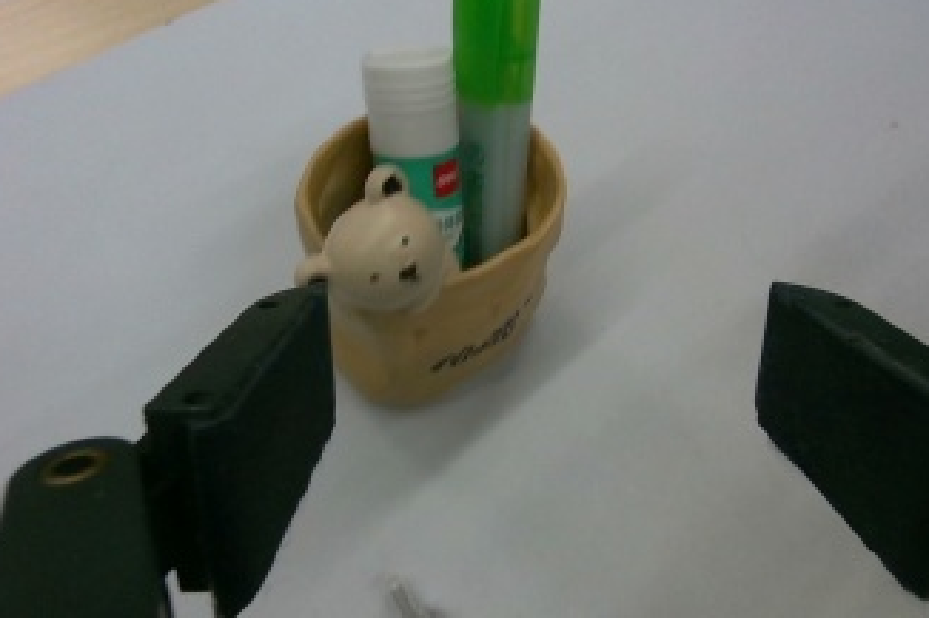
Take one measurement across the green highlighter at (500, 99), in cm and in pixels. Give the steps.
True size ≈ 2.1 cm
Endpoints: (457, 99), (531, 99)
Size in the image = 531 - 457 = 74 px
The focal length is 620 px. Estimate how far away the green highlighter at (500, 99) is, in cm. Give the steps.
Depth = focal length · true size / size in the image = 620 · 2.1 / 74 = 17.6 cm
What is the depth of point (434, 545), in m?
0.20
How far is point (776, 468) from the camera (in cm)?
22.1
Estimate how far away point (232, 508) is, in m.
0.07
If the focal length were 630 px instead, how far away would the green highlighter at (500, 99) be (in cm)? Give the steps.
Depth = focal length · true size / size in the image = 630 · 2.1 / 74 = 17.9 cm
